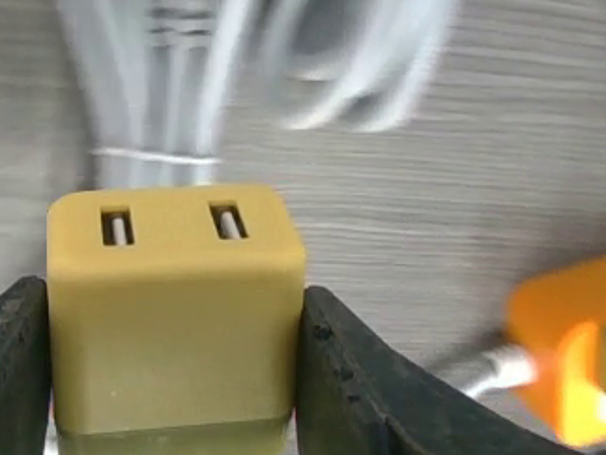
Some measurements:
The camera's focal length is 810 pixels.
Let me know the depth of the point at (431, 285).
10.9 in
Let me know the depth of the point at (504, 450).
3.0 in
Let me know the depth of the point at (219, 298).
4.8 in
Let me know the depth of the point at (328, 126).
9.4 in
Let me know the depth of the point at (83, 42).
7.4 in
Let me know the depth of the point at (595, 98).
10.7 in
